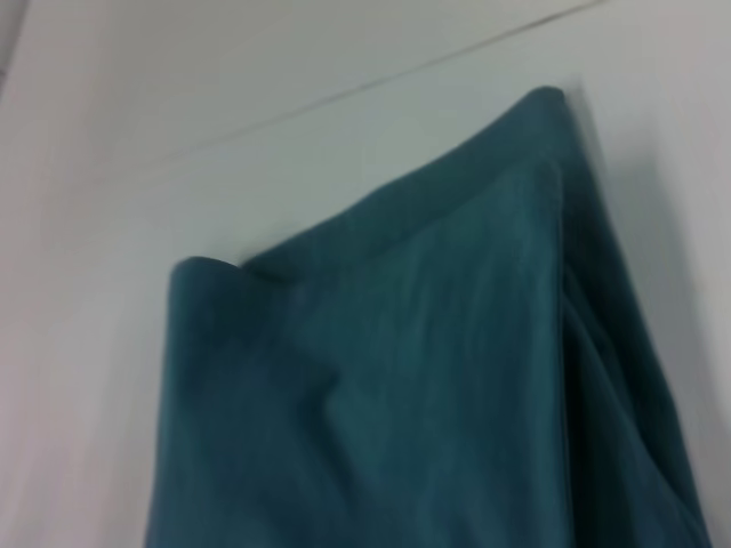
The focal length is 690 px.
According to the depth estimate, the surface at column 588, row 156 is 30 cm from the camera.
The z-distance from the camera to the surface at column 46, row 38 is 79 cm.
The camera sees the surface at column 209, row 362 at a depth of 35 cm.
